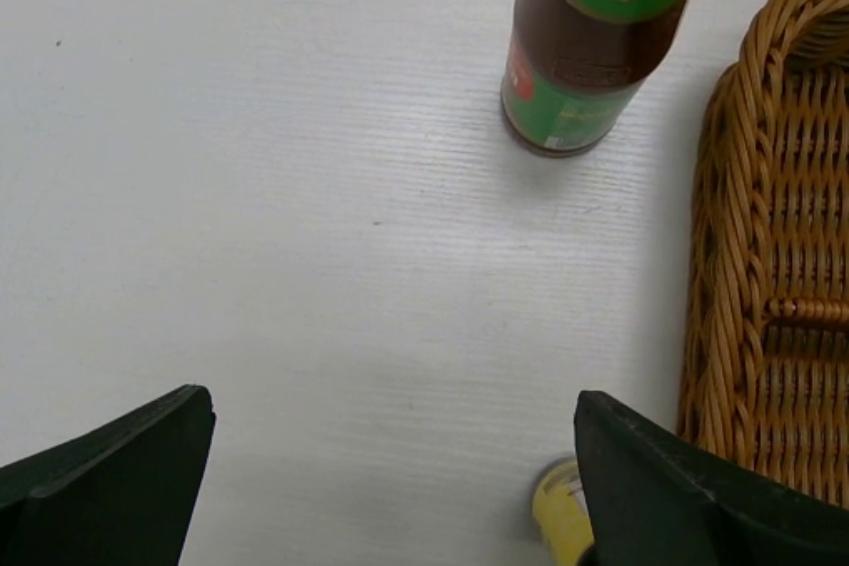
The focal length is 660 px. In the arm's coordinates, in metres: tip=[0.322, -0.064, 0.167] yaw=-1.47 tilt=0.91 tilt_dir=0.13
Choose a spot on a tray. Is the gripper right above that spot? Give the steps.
Tray: at (826, 224)
Spot straight below the gripper: (417, 375)
Error right in the image: about 0.181 m
Error up in the image: about 0.067 m
Image right, in the arm's axes = (cos(yaw), sin(yaw)) = (cos(-1.47), sin(-1.47)) = (0.101, -0.995)
Image up, in the arm's axes = (-sin(yaw), cos(yaw)) = (0.995, 0.101)
Move = error right * image right + error up * image up = 0.181 * (0.101, -0.995) + 0.067 * (0.995, 0.101) = (0.085, -0.173) m
New position = tip + move = (0.322, -0.064) + (0.085, -0.173) = (0.407, -0.237) m
Length of the move = sqrt(0.085^2 + (-0.173)^2) = 0.193 m
Lined up (within 0.02 m)? 0.193 >= 0.02, so no
